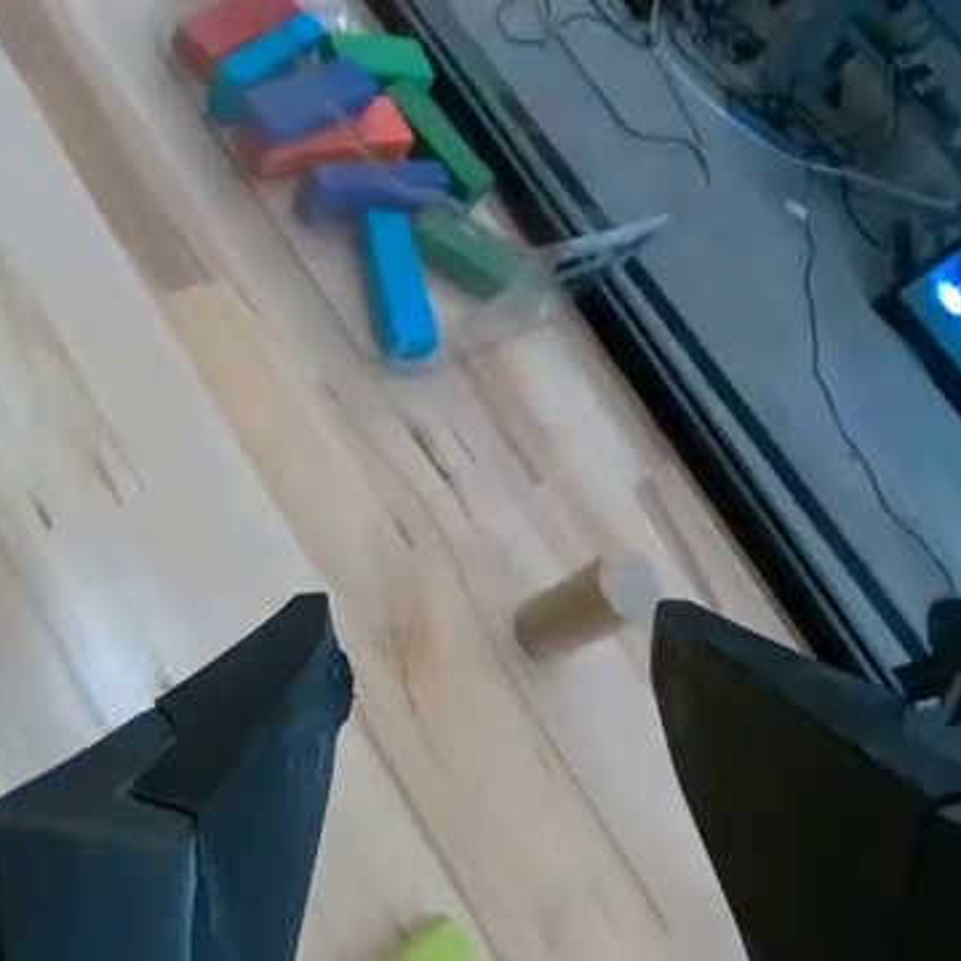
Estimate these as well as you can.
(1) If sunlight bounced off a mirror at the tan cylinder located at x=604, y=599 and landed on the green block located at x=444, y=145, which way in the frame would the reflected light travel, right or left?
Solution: left
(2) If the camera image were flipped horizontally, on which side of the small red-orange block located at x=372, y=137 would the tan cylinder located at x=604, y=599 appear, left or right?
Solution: left
